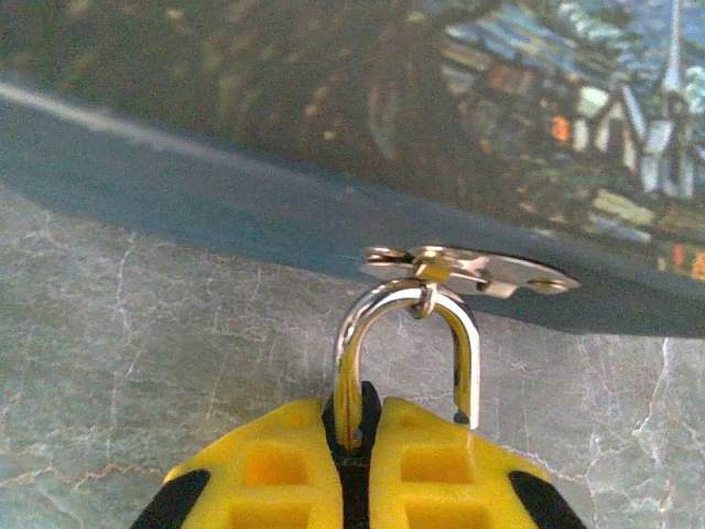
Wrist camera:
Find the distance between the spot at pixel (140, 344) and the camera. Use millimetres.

98 mm.

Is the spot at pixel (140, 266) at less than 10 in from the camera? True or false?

True.

